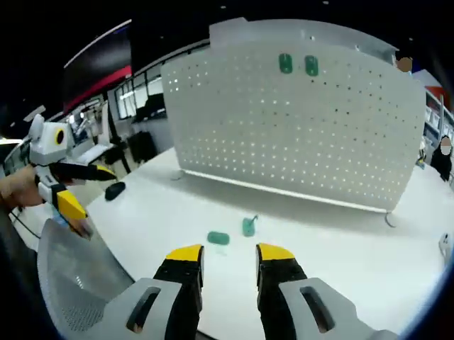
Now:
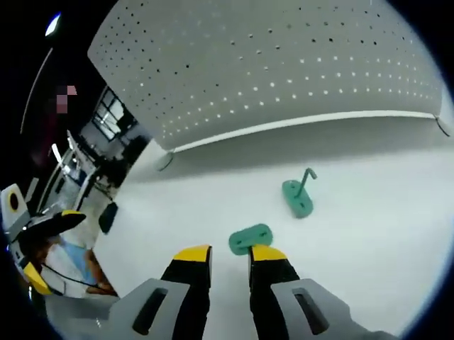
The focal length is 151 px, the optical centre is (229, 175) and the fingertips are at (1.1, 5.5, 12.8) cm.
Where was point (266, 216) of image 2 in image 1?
[229, 230]
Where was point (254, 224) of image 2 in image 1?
[222, 232]
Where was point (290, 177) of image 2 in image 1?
[249, 216]
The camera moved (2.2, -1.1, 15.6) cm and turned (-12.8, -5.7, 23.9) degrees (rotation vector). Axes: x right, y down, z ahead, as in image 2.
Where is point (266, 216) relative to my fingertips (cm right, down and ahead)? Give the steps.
Match in image 1: (229, 230)
Lens distortion: too large to triangulate
Estimated depth ≈ 15.4 cm
Right of the camera ≈ 3.9 cm
Down from the camera ≈ 4.4 cm
From the fingertips = (right, down, depth) - fingertips = (3.9, 4.4, 15.4) - (1.1, 5.5, 12.8) = (2.8, -1.1, 2.6) cm
Would closing now pinch that exact spot? no
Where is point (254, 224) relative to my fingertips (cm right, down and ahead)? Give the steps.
Match in image 1: (222, 232)
Lens distortion: too large to triangulate
Estimated depth ≈ 15.4 cm
Right of the camera ≈ 2.6 cm
Down from the camera ≈ 5.2 cm
From the fingertips = (right, down, depth) - fingertips = (2.6, 5.2, 15.4) - (1.1, 5.5, 12.8) = (1.5, -0.3, 2.6) cm
Would closing now pinch that exact spot? no
